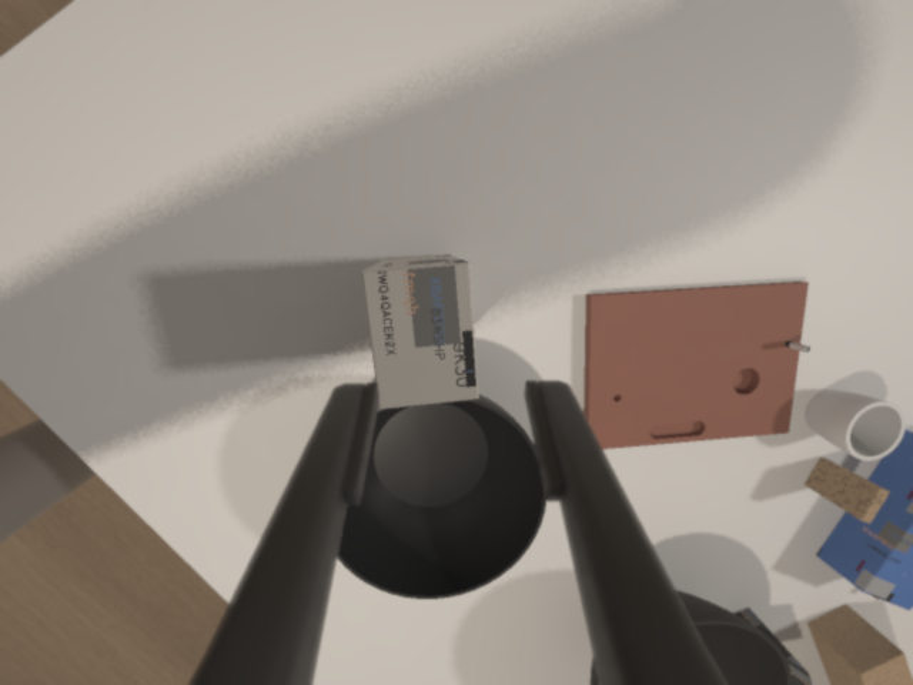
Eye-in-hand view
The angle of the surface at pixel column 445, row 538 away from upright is 31°.
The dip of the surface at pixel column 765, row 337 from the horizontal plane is 0°.
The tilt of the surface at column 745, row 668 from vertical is 24°.
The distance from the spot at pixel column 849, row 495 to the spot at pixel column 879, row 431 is 6.0 cm.
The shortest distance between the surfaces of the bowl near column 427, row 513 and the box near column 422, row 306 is 1.5 cm.
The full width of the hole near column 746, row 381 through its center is 2.4 cm.
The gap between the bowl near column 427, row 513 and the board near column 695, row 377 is 6.6 cm.
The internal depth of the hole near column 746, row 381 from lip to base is 0.9 cm.
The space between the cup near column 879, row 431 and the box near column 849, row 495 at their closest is 2.0 cm.
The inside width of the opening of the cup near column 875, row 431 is 4.4 cm.
